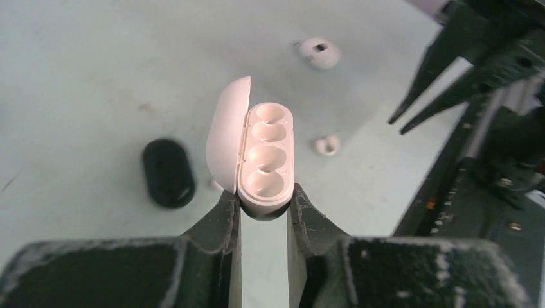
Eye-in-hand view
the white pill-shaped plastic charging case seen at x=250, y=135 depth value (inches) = 5
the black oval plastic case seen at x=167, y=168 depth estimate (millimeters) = 229
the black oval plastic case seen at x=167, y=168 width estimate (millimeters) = 35
